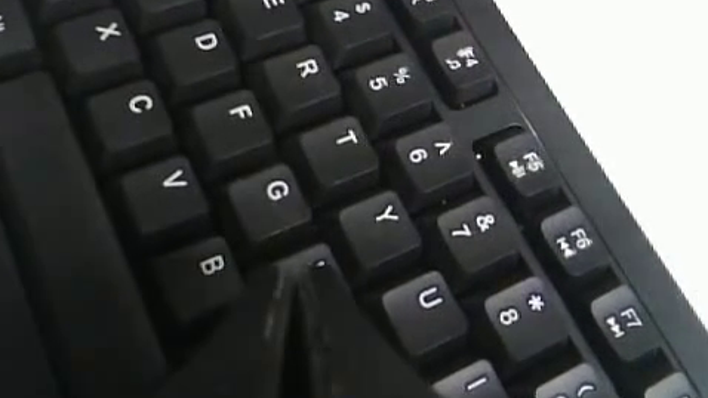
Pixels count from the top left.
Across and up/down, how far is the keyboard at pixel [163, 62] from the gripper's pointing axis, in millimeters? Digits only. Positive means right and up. -27, 37
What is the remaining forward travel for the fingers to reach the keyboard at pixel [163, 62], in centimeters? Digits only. 5.5
